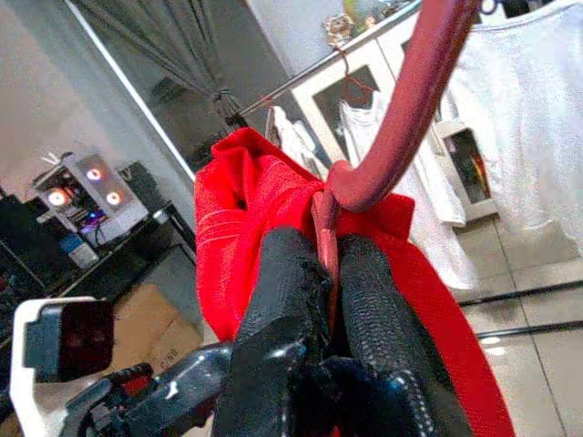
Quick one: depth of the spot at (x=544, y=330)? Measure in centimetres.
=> 91.5 cm or so.
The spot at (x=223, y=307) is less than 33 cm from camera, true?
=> Yes
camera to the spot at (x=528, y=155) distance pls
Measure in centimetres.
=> 76.7 cm or so.
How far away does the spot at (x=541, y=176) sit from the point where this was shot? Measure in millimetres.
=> The camera is 771 mm from the spot at (x=541, y=176).
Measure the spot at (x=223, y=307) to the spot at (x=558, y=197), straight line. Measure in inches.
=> Roughly 33.9 in.
